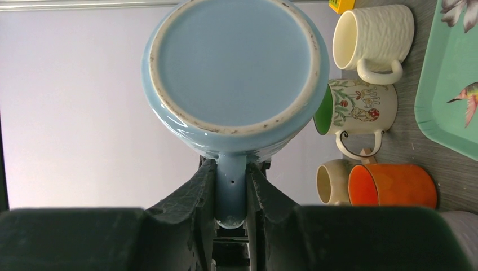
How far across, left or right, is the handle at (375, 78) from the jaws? Close to 0.213m to the right.
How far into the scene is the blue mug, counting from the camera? Roughly 0.124m.
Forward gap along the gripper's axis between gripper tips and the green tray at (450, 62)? Around 0.177m to go.
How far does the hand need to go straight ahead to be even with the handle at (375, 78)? The handle at (375, 78) is 0.218m ahead.
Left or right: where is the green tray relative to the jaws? For the green tray, it's right.
